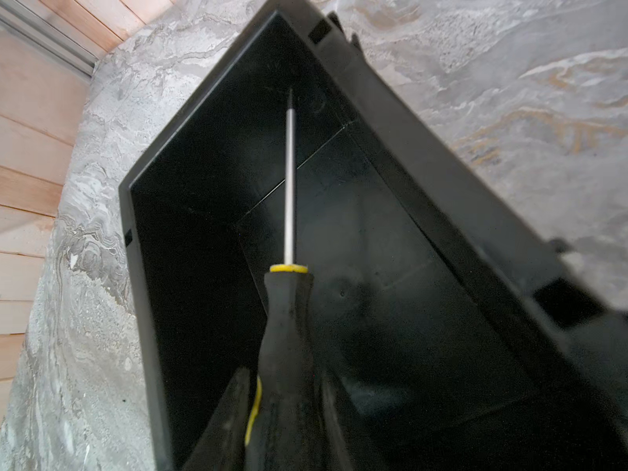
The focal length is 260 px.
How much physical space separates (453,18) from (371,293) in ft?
0.47

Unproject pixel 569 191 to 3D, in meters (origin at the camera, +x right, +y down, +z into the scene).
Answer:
(0.099, -0.017, 0.116)

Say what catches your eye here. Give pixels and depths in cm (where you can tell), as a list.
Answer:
- bin (190,252): 13.1 cm
- screwdriver (288,310)

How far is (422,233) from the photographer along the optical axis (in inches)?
5.24

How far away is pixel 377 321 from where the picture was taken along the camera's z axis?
0.14m

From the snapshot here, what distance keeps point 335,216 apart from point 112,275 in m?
0.24

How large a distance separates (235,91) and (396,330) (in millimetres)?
126

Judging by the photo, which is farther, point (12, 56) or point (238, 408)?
point (12, 56)

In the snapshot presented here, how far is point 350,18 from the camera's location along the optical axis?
7.03 inches

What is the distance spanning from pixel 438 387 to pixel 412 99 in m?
0.13

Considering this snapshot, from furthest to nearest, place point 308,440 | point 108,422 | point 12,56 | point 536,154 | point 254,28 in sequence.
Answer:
point 12,56 → point 108,422 → point 536,154 → point 254,28 → point 308,440

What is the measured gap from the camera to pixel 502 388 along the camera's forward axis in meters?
0.11

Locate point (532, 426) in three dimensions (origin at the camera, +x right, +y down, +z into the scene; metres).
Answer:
(0.078, 0.064, 0.107)

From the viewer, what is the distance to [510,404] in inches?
4.34

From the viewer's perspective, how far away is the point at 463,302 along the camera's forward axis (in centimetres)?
12.2

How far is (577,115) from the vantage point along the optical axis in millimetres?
120

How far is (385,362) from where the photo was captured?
13.0cm

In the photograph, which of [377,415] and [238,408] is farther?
[377,415]
